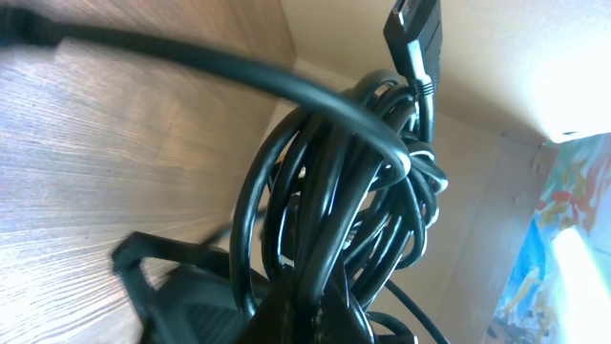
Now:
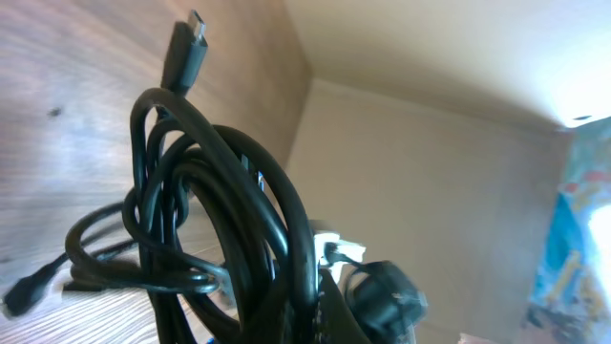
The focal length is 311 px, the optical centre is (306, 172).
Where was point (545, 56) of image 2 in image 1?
[546, 55]
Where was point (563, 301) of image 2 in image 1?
[519, 314]
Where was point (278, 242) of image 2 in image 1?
moved
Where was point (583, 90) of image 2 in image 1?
[577, 100]
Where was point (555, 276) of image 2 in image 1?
[515, 290]
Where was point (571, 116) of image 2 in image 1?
[559, 130]
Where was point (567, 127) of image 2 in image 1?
[552, 141]
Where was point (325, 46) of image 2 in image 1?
[309, 19]
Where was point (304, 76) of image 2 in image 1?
[285, 53]
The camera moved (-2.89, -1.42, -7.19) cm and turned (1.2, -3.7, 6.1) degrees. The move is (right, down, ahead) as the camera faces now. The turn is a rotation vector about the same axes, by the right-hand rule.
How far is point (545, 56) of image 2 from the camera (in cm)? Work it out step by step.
Same point in image 1: (546, 55)
Lens distortion: small
Without the rotation = (546, 55) rotated by (-1.2, 3.7, -6.1) degrees = (563, 29)
Parallax in y = 29 − 56 = -27 px
Pixels from centre = 29 − 172 = -143 px
Depth = (focal length × move down − pixels from centre × move ahead) ÷ parallax = (311 × (-1.42) − (-143) × (-7.19)) ÷ (-27) = (-441.62 − 1028.17) ÷ (-27) = -1469.79 ÷ (-27) = 54.4 cm
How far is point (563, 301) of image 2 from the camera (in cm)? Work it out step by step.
Same point in image 1: (519, 314)
Lens distortion: small
Without the rotation = (519, 314) rotated by (-1.2, 3.7, -6.1) degrees = (568, 303)
Parallax in x = 568 − 563 = 5 px, too small to triangulate
Depth ≈ 226.5 cm
